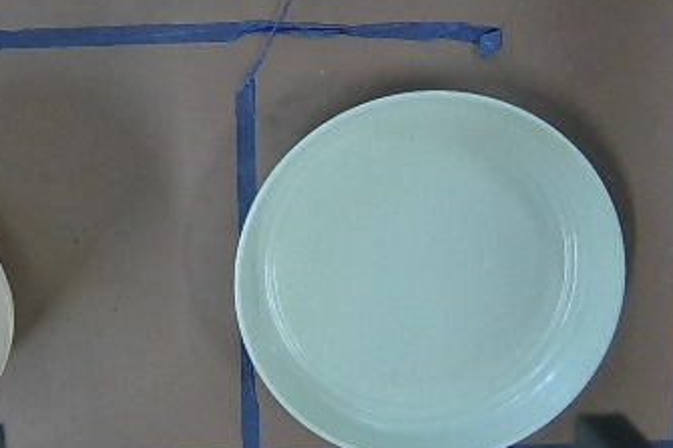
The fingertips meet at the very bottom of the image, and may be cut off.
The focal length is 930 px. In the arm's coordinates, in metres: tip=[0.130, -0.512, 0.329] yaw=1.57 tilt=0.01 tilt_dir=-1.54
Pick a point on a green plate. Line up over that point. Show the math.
Green plate: at (432, 254)
Going straight down, the gripper lands at: (247, 153)
Offset right in the picture ≈ 0.097 m
Offset up in the picture ≈ -0.054 m
Picture right, in the arm's axes = (cos(yaw), sin(yaw)) = (cos(1.57), sin(1.57)) = (0.001, 1.000)
Picture up, in the arm's axes = (-sin(yaw), cos(yaw)) = (-1.000, 0.001)
Move = offset right × picture right + offset up × picture up = 0.097 × (0.001, 1.000) + (-0.054) × (-1.000, 0.001) = (0.054, 0.097) m
Target = tip + move = (0.130, -0.512) + (0.054, 0.097) = (0.184, -0.415) m
Length of the move = √(0.054² + 0.097²) = 0.111 m
Lined up before the move (within 0.02 m)? 0.111 ≥ 0.02, so no
